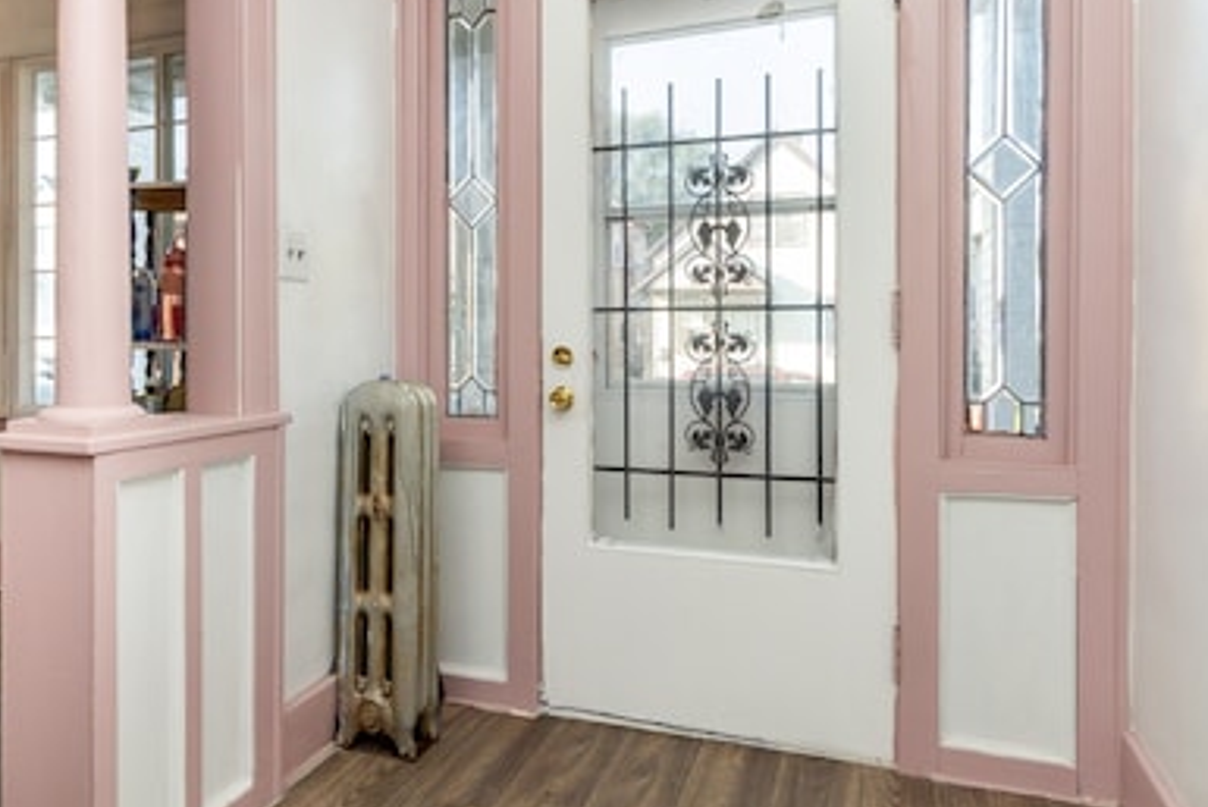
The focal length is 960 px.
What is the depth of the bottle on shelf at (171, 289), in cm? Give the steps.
Endpoints: (175, 238), (175, 342)
True size ≈ 33.7 cm
Apparent size = 342 - 238 = 104 px
Distance = focal length · true size / apparent size = 960 · 33.7 / 104 = 311.1 cm
